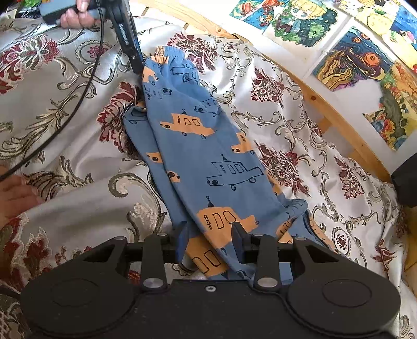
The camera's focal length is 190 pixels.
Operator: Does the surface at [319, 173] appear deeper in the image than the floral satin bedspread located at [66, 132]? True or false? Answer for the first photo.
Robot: True.
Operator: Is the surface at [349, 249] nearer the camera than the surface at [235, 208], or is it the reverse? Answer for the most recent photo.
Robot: surface at [235, 208]
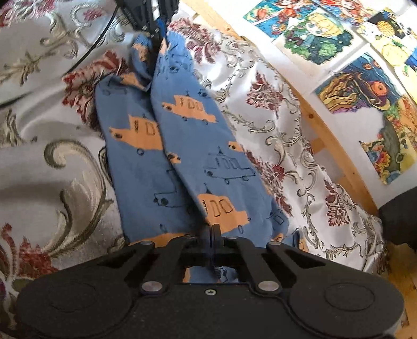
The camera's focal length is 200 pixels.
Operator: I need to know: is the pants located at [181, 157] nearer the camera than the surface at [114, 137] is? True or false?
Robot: False.
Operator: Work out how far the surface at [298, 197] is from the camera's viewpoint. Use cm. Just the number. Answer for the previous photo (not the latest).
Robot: 34.9
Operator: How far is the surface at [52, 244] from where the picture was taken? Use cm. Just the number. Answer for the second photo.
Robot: 8.0
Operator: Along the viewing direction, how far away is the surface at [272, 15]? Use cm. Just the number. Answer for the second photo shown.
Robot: 76.3
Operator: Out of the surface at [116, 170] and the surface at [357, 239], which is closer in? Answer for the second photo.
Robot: surface at [116, 170]
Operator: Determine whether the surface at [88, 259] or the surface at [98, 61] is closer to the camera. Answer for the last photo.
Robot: surface at [88, 259]
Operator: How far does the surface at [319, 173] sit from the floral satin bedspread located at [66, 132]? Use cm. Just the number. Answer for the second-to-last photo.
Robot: 53.1
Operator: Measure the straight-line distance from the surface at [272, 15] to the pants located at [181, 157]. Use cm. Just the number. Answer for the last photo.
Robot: 102.7
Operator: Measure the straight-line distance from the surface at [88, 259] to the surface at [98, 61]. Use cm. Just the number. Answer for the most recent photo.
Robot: 21.6
